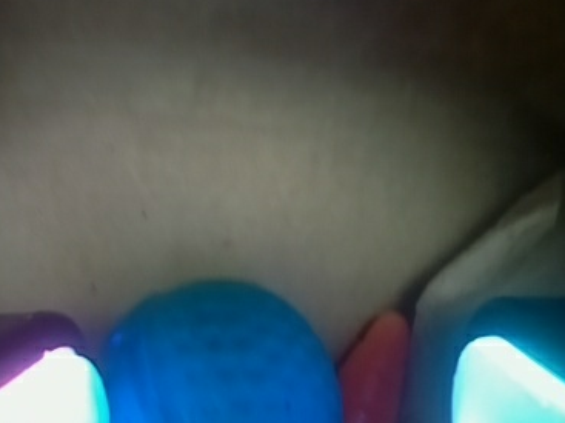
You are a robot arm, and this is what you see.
Q1. Camera-to-blue ball located at [220, 405] range?
A1. 6.5cm.

Q2. In terms of distance to the camera, which is greater: the point at [453, 183] or the point at [168, 334]?
A2. The point at [453, 183].

Q3. I want to know how far the point at [139, 66] is from the camera.
A3. 9.1cm.

